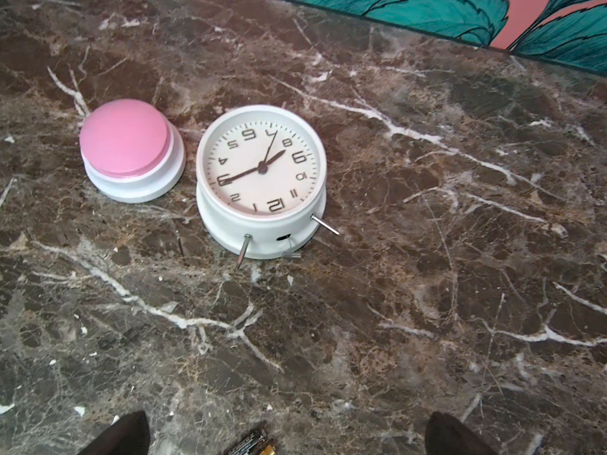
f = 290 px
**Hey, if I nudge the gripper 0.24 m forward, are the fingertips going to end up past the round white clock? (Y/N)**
Y

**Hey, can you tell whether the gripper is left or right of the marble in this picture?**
Right

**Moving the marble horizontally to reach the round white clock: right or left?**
Right

